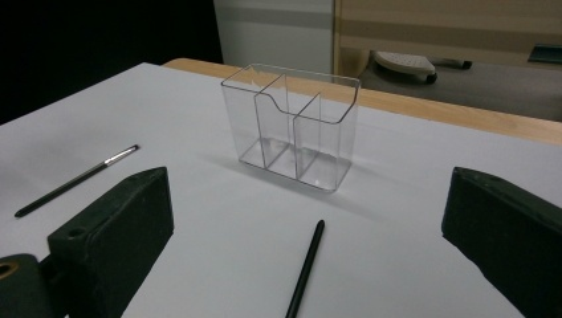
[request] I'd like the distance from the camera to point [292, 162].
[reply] 30.0cm.
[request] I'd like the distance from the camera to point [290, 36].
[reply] 153.5cm.
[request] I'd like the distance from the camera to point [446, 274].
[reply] 22.2cm.
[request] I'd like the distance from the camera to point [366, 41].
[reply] 138.8cm.
